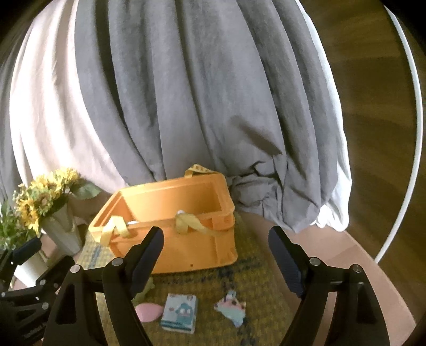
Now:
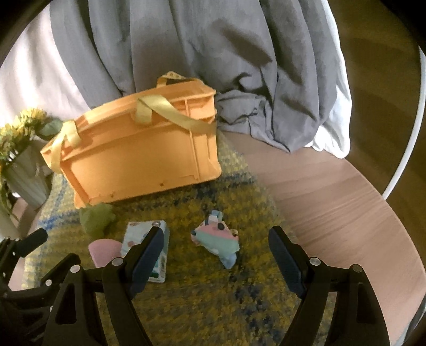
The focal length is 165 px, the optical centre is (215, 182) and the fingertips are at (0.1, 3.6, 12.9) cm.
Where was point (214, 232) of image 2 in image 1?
[229, 305]
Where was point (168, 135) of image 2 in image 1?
[198, 237]
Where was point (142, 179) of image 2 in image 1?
[177, 261]
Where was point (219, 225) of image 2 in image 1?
[233, 301]
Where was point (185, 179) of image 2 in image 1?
[209, 263]
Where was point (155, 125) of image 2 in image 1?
[189, 232]
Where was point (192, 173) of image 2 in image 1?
[215, 260]
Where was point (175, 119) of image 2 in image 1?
[204, 231]
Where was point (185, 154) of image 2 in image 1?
[210, 248]
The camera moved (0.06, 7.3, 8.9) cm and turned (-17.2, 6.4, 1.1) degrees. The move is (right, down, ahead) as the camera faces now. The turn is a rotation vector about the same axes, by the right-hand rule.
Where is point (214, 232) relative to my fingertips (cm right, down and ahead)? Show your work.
Match in image 1: (229, 305)
Lens distortion: too large to triangulate
Estimated depth ≈ 15.9 cm
Right of the camera = (x − centre x) × depth ÷ focal length = (214 − 215) × 15.9 ÷ 165 = -0.1 cm
Down from the camera = (y − centre y) × depth ÷ focal length = (232 − 182) × 15.9 ÷ 165 = 4.8 cm
Offset = (right, down, depth) − fingertips = (-0.1, 4.8, 15.9) − (0.1, 3.6, 12.9) = (-0.2, 1.2, 3.0) cm
Between the fingers? no
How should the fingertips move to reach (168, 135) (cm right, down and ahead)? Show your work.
Match in image 1: (198, 237)
Lens distortion: too large to triangulate
Estimated depth ≈ 20.4 cm
Right of the camera ≈ -6.2 cm
Down from the camera ≈ -6.2 cm
Offset = (right, down, depth) − fingertips = (-6.2, -6.2, 20.4) − (0.1, 3.6, 12.9) = (-6.3, -9.8, 7.5) cm
Between the fingers? no
